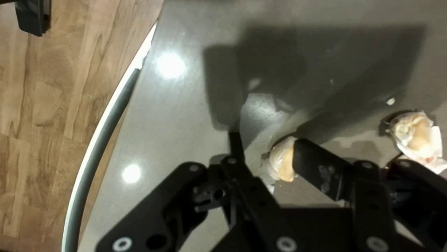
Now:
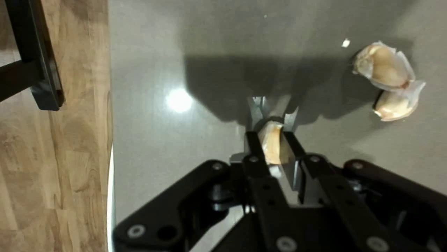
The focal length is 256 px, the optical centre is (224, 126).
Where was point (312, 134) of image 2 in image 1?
hidden
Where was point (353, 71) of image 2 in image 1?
[387, 130]
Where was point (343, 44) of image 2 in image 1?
[388, 102]
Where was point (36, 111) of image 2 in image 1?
[15, 30]
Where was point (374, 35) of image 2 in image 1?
[419, 102]
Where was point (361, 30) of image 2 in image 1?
[410, 95]
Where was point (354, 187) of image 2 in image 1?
on the gripper
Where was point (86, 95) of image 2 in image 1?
[75, 29]
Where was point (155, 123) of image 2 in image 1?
[175, 116]
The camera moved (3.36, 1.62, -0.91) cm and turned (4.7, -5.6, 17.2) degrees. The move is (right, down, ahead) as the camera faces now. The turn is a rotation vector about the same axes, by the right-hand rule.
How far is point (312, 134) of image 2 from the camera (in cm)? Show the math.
Match in image 1: hidden, so can't triangulate
Depth ≈ 18.3 cm
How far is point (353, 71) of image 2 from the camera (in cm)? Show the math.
Match in image 1: (387, 130)
Lens distortion: small
With the camera's turn undone = (387, 130) rotated by (-4.7, 5.6, -17.2) degrees = (420, 96)
Shift in x = 420 - 353 = 67 px
Pixels from centre = 420 - 224 = 196 px
Depth = (focal length * move right - pixels from centre * move ahead) / shift = (256 * 3.36 - 196 * (-0.91)) / 67 = (860.16 - (-178.36)) / 67 = 1038.52 / 67 = 15.5 cm
